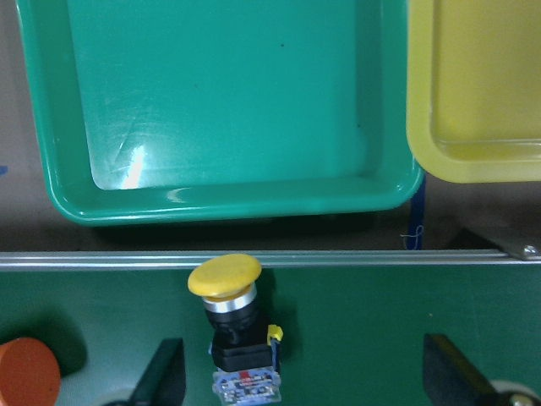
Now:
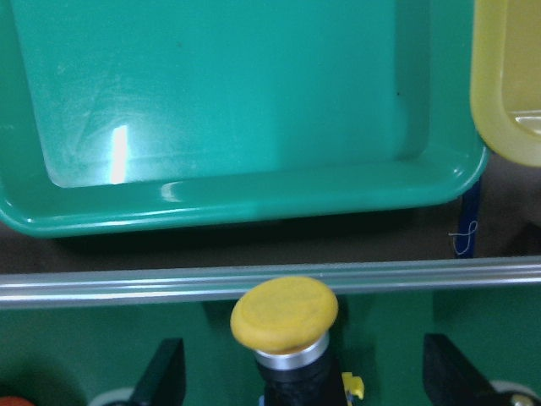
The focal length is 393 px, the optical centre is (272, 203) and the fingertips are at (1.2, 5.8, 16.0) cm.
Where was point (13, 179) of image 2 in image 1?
[68, 181]
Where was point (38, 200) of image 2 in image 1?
[85, 197]
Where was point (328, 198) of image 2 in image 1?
[302, 202]
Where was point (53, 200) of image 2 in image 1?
[96, 198]
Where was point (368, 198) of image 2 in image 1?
[333, 203]
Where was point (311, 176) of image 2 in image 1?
[292, 186]
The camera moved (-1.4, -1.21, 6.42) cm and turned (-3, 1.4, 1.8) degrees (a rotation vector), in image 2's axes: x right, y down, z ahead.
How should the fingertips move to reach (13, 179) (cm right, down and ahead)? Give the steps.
Match in image 1: (68, 181)
Lens distortion: small
Without the rotation = (68, 181) rotated by (3, -1.4, -1.8) degrees = (54, 167)
Shift in x = 54 - 13 = 41 px
Pixels from centre = 54 - 272 = -218 px
Depth = (focal length · move right - pixels from centre · move ahead) / shift = (393 · (-1.4) - (-218) · 6.42) / 41 = (-550.2 - (-1399.56)) / 41 = 849.36 / 41 = 20.7 cm
Right of the camera = (x - centre x) · depth / focal length = (13 - 272) · 20.7 / 393 = -13.6 cm
Down from the camera = (y - centre y) · depth / focal length = (179 - 203) · 20.7 / 393 = -1.3 cm
From the fingertips = (right, down, depth) - fingertips = (-13.6, -1.3, 20.7) - (1.2, 5.8, 16.0) = (-14.8, -7.1, 4.7) cm
Is that point where the fingertips would close? no
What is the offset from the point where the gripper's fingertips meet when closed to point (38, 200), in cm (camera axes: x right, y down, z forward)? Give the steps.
Match in image 1: (85, 197)
Lens distortion: small
Without the rotation = (85, 197) rotated by (3, -1.4, -1.8) degrees = (72, 182)
Shift in x = 72 - 38 = 34 px
Pixels from centre = 72 - 272 = -200 px
Depth = (focal length · move right - pixels from centre · move ahead) / shift = (393 · (-1.4) - (-200) · 6.42) / 34 = (-550.2 - (-1284)) / 34 = 733.8 / 34 = 21.6 cm
Right of the camera = (x - centre x) · depth / focal length = (38 - 272) · 21.6 / 393 = -12.9 cm
Down from the camera = (y - centre y) · depth / focal length = (200 - 203) · 21.6 / 393 = -0.2 cm
From the fingertips = (right, down, depth) - fingertips = (-12.9, -0.2, 21.6) - (1.2, 5.8, 16.0) = (-14.1, -6.0, 5.6) cm
Is that point where the fingertips would close? no
